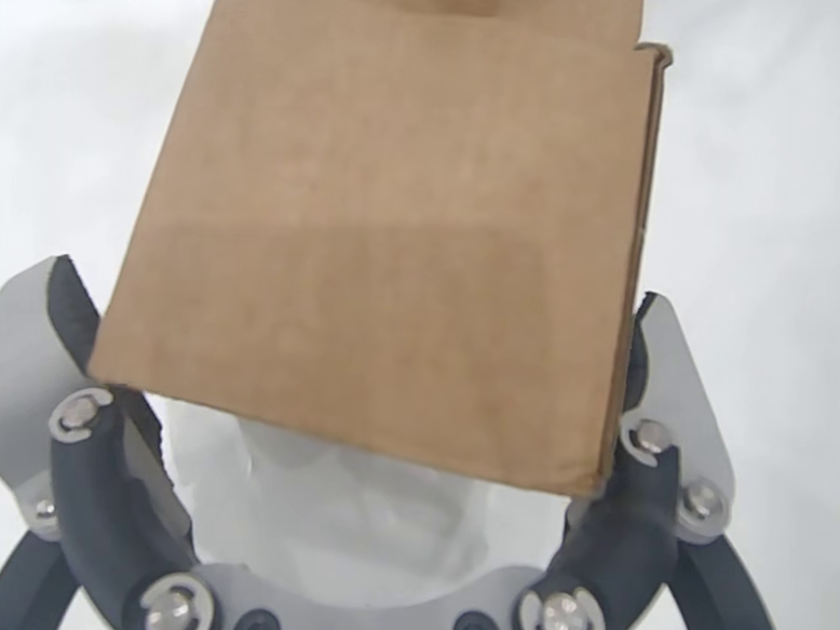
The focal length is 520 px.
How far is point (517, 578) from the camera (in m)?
0.062
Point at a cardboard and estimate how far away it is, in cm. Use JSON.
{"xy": [387, 240], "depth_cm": 8.2}
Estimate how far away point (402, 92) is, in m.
0.090
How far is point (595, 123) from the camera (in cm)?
8.7
